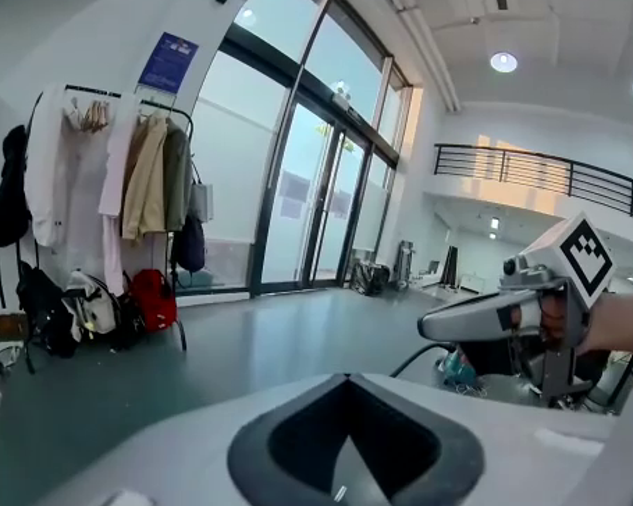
Question: I want to know how far the point at <402, 217> is from the vacuum cleaner at <459, 367>.
A) 4.82 metres B) 3.22 metres C) 1.44 metres D) 2.16 metres
Answer: B)

Question: Next: the vacuum cleaner at <459, 367> or the point at <399, 270>, which is closer to the camera?
A) the point at <399, 270> B) the vacuum cleaner at <459, 367>
Answer: B)

Question: Camera distance of the point at <291, 123>?
A) 2.19 metres B) 3.55 metres
Answer: A)

Question: Could you figure out which of the point at <198, 314> and the point at <180, 255> is farther away?
A) the point at <198, 314> B) the point at <180, 255>
Answer: A)

Question: need distance the point at <198, 314> to the point at <363, 259>
A) 5.52 metres B) 2.84 metres
Answer: B)

Question: Along the viewing direction, how far away is the point at <402, 195>?
A) 5.98 metres B) 3.74 metres
Answer: B)

Question: Could you work out the distance between the point at <402, 195> and the point at <180, 255>?
A) 0.83 metres B) 1.75 metres C) 3.68 metres D) 0.40 metres
Answer: C)

Question: What distance is the point at <363, 259> from the camera at?
A) 2.54 metres B) 3.79 metres C) 1.70 metres
Answer: B)

